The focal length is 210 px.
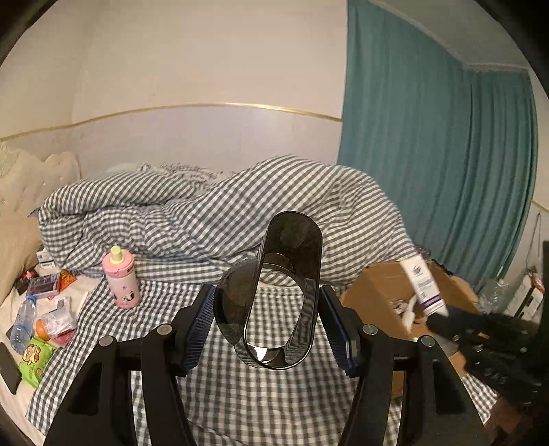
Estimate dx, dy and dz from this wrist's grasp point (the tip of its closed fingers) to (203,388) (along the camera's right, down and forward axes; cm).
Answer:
(-11.2, 24.0, 16.4)

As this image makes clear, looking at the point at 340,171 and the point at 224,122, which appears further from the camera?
the point at 224,122

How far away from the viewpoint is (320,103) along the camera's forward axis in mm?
1157

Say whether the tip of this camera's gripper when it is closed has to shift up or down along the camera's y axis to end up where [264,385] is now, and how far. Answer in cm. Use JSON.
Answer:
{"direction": "down", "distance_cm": 24.1}

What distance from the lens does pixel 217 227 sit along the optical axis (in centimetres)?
52.0

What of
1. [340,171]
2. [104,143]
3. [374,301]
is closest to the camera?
[374,301]

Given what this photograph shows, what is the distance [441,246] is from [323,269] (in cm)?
226.4

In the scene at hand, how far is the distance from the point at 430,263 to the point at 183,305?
66.5cm

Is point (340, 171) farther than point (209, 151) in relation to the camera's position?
No

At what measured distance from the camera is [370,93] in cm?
115.1

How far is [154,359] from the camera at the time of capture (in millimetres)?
57

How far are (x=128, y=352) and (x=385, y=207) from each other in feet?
2.39

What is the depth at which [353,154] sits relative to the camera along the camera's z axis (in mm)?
1372

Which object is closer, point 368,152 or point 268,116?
point 268,116

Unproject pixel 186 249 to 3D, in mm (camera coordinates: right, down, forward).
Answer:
(-205, 37, 513)

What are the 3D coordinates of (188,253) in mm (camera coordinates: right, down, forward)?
(-201, 48, 523)

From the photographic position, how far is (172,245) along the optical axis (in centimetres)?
50.5

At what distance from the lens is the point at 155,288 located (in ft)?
1.71

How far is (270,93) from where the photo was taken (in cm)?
110.9

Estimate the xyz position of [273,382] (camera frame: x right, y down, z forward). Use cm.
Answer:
(1.3, 27.3, 32.4)

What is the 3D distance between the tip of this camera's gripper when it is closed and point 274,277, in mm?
472

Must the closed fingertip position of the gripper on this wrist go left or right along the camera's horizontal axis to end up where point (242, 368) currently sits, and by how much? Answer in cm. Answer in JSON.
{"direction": "left", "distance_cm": 4.6}

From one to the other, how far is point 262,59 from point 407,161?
139.0 cm

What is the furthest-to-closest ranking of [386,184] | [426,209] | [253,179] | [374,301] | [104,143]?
[426,209]
[386,184]
[104,143]
[253,179]
[374,301]

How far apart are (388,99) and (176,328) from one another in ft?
5.98

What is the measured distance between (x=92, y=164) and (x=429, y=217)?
10.075 ft

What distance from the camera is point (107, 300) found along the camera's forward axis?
43.6 centimetres
